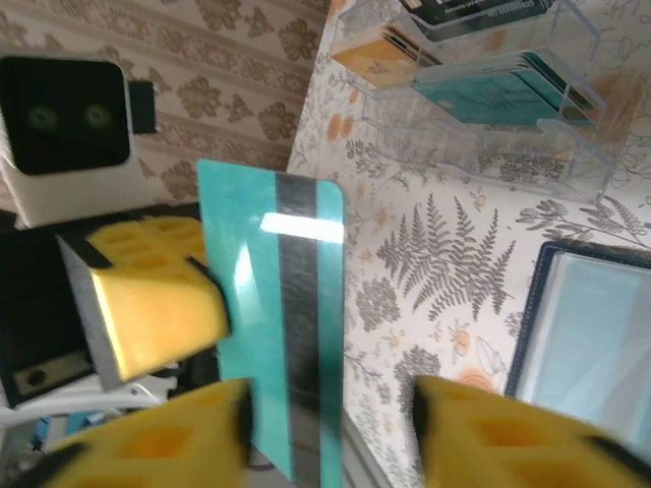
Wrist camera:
Comparing the point at <264, 143> with the point at <494, 33>, the nearer to the camera is the point at <494, 33>.
Looking through the camera, the point at <248, 59> is about 26.0 in away.
The depth at the point at <167, 439> is 2.8 in.
The depth of the point at <172, 197> is 27.0 in.
Comparing the point at <101, 245> and the point at <610, 285>, the smaller distance from the camera belongs to the point at <101, 245>.
